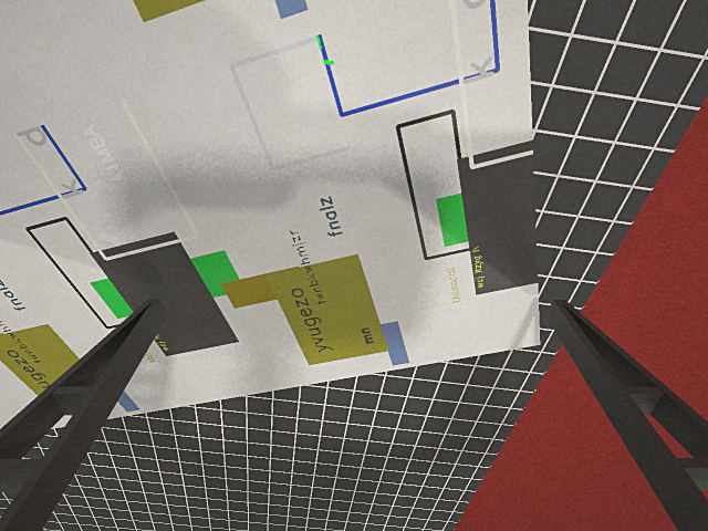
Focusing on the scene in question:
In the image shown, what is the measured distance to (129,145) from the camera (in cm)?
9.2

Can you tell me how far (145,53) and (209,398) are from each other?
109mm

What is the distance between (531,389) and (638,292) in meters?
0.92

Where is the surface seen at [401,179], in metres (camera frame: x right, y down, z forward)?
(0.011, -0.020, 0.095)

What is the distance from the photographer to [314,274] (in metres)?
0.11

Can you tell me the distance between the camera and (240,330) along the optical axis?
12.3cm

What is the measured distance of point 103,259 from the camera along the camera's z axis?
0.11m

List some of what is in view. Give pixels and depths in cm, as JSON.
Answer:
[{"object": "book", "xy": [262, 189], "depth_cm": 9.7}]

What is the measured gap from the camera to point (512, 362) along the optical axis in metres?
0.17

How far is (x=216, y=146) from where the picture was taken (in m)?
0.09

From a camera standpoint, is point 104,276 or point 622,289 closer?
point 104,276

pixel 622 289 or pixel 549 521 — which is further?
pixel 549 521

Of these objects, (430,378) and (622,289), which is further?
(622,289)

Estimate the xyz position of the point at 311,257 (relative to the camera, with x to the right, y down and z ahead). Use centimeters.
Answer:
(-1.2, -0.2, 10.8)

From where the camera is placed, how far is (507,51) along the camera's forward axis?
0.262 feet

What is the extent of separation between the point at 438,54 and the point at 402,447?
184mm

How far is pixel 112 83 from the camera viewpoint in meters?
0.09

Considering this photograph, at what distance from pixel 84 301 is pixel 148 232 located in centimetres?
3.5
